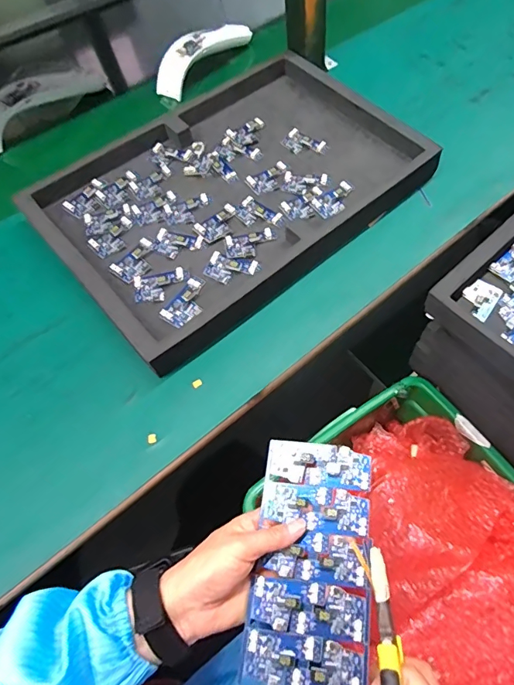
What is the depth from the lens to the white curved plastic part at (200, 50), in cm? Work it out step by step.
Edge pixels: (159, 96), (243, 24)
True span across the view ≈ 17.0 cm
Span in pixels = √((243 − 159)² + (96 − 24)²) = 111 px
Focal length ≈ 440 px
Distance = focal length × true span ÷ span in pixels = 440 × 17.0 ÷ 111 = 67.4 cm
